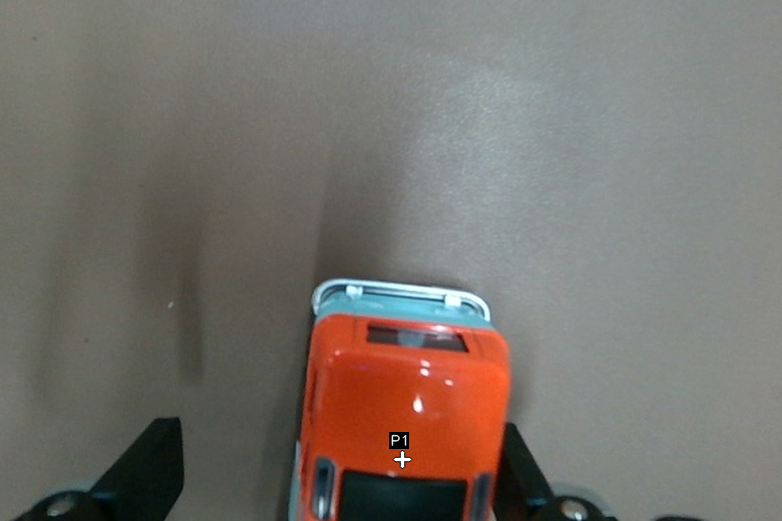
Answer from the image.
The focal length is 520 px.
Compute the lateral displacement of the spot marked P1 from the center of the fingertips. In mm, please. right by 16
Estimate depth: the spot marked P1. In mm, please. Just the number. 111
